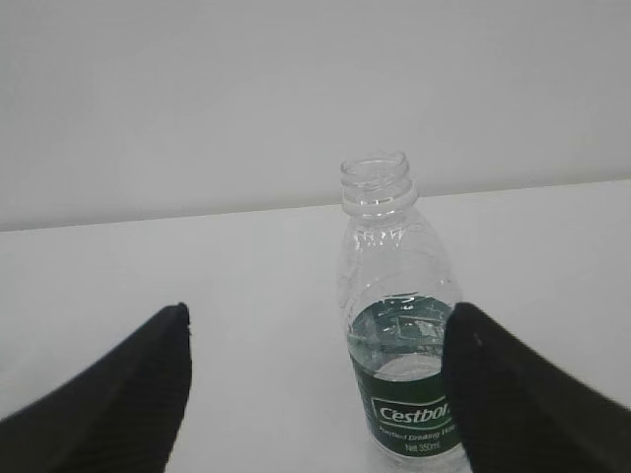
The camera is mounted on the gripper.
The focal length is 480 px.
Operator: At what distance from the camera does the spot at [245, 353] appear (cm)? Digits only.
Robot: 37
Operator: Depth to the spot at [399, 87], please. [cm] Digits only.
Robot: 48
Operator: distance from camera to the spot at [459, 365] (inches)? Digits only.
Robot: 4
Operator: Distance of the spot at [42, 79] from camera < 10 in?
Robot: No.
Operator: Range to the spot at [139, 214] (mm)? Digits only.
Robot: 643
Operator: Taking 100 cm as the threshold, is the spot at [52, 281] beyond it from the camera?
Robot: No.
